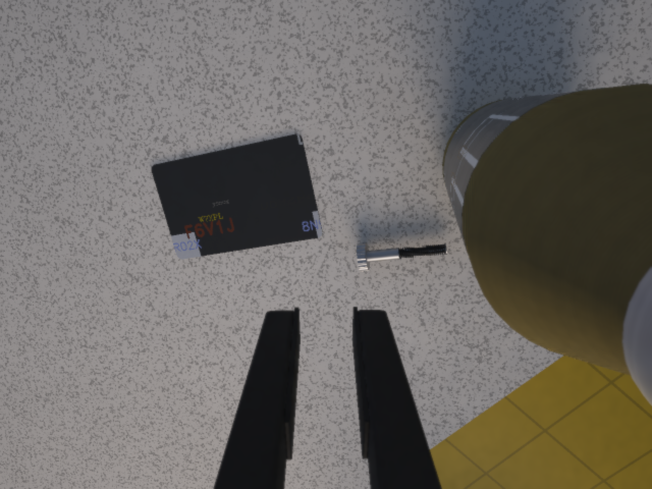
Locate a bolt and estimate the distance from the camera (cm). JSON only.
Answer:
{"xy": [392, 254], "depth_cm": 22.2}

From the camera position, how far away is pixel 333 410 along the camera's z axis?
0.873 feet

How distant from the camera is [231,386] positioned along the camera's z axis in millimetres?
276

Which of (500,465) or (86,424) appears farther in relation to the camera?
(86,424)

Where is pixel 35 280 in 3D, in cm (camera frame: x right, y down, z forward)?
(-18.1, 2.3, 28.2)

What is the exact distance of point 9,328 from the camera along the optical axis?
298mm

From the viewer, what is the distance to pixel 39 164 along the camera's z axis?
0.26 metres

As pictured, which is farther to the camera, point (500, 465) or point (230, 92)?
point (500, 465)

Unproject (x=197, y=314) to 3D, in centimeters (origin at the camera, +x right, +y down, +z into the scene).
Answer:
(-7.6, 4.1, 26.6)

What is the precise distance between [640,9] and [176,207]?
0.23 m

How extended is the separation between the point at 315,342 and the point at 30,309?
187mm

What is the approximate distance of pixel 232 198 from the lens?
9.45 inches

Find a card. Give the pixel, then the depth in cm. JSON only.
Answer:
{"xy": [238, 198], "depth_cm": 23.9}

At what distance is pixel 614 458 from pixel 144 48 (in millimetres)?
325

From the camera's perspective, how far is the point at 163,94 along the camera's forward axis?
23.2 cm

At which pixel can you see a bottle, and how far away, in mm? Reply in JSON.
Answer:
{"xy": [562, 220], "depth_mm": 72}

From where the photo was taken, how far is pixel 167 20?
22.2 centimetres

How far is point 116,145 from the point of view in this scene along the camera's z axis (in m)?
0.25

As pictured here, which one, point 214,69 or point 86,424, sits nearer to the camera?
point 214,69

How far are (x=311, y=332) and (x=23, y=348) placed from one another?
19.8cm
